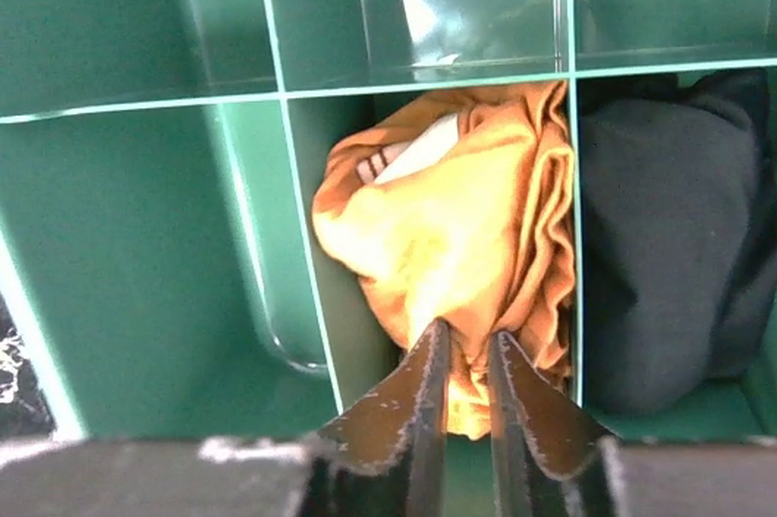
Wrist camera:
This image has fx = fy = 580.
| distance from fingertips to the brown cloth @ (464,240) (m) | 0.03 |
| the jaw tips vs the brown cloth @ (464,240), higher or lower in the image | lower |
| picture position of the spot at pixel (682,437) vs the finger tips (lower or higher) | lower |
